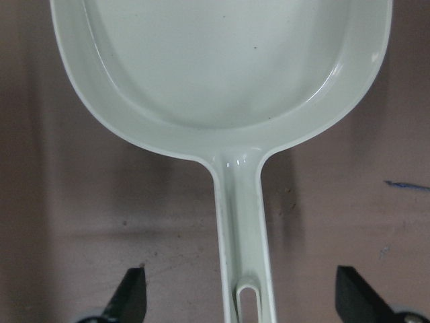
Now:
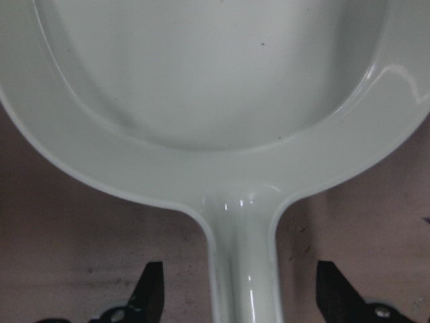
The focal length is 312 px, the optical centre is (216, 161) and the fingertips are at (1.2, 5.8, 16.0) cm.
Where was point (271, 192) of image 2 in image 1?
[257, 151]
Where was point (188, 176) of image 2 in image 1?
[200, 144]
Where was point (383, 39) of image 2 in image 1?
[344, 43]
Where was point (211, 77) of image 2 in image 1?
[216, 74]
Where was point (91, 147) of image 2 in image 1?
[130, 124]
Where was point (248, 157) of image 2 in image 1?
[245, 132]
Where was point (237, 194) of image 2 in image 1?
[235, 156]
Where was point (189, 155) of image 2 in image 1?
[201, 131]
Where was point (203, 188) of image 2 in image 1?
[212, 150]
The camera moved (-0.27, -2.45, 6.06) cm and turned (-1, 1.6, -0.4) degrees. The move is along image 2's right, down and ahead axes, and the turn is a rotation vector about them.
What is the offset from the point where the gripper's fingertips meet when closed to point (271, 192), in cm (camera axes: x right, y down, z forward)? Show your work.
In image 1: (257, 151)
Lens distortion: small
Corrected for the turn = (257, 151) rotated by (1, -1.6, 0.4) degrees = (248, 146)
Shift in y = 146 - 192 = -46 px
Pixels from centre = 146 - 161 = -15 px
Depth = (focal length * move down - pixels from centre * move ahead) / shift = (312 * (-2.45) - (-15) * 6.06) / (-46) = (-764.4 - (-90.9)) / (-46) = -673.5 / (-46) = 14.6 cm
Right of the camera = (x - centre x) * depth / focal length = (271 - 216) * 14.6 / 312 = 2.6 cm
Down from the camera = (y - centre y) * depth / focal length = (192 - 161) * 14.6 / 312 = 1.5 cm
Offset = (right, down, depth) - fingertips = (2.6, 1.5, 14.6) - (1.2, 5.8, 16.0) = (1.4, -4.3, -1.4) cm
Is that point where the fingertips would close? no
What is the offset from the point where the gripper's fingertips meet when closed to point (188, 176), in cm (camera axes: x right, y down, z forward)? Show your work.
In image 1: (200, 144)
Lens distortion: small
Corrected for the turn = (200, 144) rotated by (1, -1.6, 0.4) degrees = (191, 138)
Shift in y = 138 - 176 = -38 px
Pixels from centre = 138 - 161 = -23 px
Depth = (focal length * move down - pixels from centre * move ahead) / shift = (312 * (-2.45) - (-23) * 6.06) / (-38) = (-764.4 - (-139.38)) / (-38) = -625.02 / (-38) = 16.4 cm
Right of the camera = (x - centre x) * depth / focal length = (188 - 216) * 16.4 / 312 = -1.5 cm
Down from the camera = (y - centre y) * depth / focal length = (176 - 161) * 16.4 / 312 = 0.8 cm
Offset = (right, down, depth) - fingertips = (-1.5, 0.8, 16.4) - (1.2, 5.8, 16.0) = (-2.7, -5.0, 0.4) cm
Is that point where the fingertips would close? no
